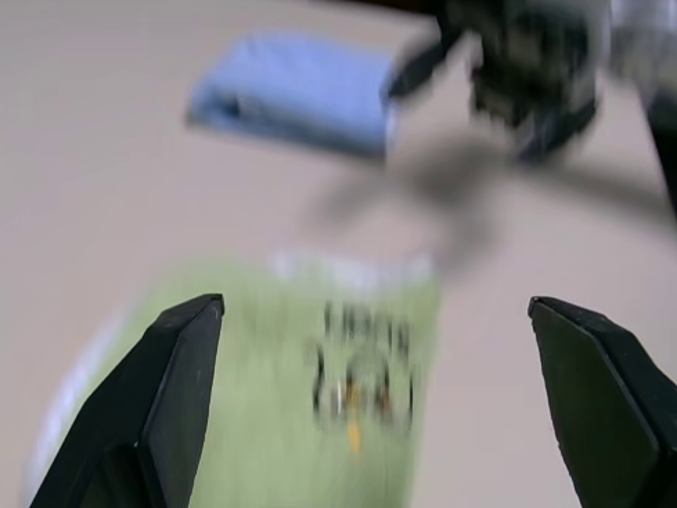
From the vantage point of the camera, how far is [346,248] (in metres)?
0.37

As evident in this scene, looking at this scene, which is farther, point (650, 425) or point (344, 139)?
point (344, 139)

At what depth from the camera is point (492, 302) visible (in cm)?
34.3

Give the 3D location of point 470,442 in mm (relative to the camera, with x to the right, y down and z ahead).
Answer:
(64, 93, 268)

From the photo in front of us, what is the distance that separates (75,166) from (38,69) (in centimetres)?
18.4

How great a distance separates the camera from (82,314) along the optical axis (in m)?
0.30

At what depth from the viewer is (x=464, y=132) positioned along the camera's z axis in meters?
0.51

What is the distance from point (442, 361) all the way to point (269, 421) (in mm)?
103

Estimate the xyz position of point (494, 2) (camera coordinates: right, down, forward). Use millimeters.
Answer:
(84, -135, 294)

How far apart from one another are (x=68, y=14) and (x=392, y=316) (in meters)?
0.56

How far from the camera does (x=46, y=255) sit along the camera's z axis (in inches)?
13.06

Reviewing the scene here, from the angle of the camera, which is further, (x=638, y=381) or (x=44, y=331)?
(x=44, y=331)

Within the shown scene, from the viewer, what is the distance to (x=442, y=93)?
1.839 feet

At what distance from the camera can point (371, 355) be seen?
0.982 feet

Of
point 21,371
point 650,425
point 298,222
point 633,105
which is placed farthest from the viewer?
point 633,105

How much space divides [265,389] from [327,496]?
0.06 m

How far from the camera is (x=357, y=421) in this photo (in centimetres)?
26.6

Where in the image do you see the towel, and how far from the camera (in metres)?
(298, 364), 0.287 metres
